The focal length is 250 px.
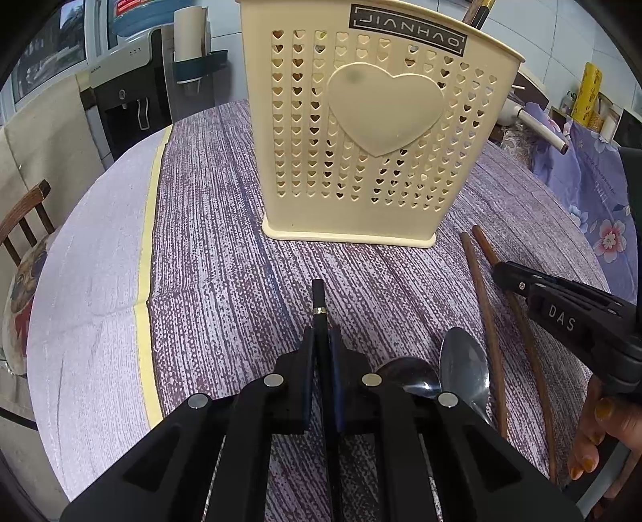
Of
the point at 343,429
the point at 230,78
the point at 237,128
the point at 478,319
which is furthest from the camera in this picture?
the point at 230,78

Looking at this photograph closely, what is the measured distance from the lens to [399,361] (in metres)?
0.104

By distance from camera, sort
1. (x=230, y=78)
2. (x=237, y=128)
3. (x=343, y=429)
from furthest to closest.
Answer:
(x=230, y=78), (x=237, y=128), (x=343, y=429)

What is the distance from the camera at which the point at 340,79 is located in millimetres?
84

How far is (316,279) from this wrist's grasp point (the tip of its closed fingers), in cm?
3.5

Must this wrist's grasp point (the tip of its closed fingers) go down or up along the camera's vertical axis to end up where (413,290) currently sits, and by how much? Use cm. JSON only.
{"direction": "up", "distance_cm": 2.1}

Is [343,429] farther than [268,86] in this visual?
No

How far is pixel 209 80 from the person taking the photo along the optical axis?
53.6cm

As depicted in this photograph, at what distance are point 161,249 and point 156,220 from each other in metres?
0.040

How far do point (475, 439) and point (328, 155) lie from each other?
138 mm

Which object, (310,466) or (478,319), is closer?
(310,466)

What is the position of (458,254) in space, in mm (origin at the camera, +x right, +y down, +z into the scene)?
(110, -12, 176)

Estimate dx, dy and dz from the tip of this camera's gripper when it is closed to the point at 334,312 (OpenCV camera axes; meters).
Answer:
(0.008, -0.010, 0.010)

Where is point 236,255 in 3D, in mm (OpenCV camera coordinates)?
(-57, -10, 160)

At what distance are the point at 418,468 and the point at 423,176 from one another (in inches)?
5.55

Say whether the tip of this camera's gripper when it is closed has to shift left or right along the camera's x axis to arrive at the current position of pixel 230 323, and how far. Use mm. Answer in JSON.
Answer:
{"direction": "left", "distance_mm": 52}

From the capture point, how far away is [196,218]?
0.178 metres

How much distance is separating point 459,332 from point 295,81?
14.9 centimetres

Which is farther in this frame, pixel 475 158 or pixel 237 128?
pixel 237 128

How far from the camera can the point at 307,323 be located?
136 millimetres

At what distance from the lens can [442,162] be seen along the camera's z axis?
119 millimetres

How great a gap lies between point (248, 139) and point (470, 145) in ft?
0.824

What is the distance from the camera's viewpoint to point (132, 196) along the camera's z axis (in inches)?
7.65

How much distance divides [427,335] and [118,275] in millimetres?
222

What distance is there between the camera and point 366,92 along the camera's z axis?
3.48 inches

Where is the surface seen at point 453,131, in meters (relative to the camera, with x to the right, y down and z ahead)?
(0.069, -0.072, 0.101)

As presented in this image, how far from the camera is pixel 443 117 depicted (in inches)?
3.74
